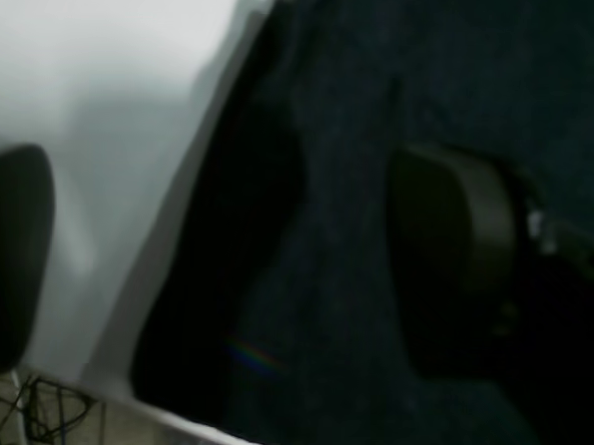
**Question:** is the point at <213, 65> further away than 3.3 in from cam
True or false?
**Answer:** True

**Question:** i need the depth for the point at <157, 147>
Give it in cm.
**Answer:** 13.5 cm, roughly.

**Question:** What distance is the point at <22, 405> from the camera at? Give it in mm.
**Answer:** The depth is 743 mm.

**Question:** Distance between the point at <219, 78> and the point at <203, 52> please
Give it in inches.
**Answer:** Estimated: 0.3 in.

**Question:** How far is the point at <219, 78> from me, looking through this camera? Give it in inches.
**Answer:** Depth: 5.5 in.

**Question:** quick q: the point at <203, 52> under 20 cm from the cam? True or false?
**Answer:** True

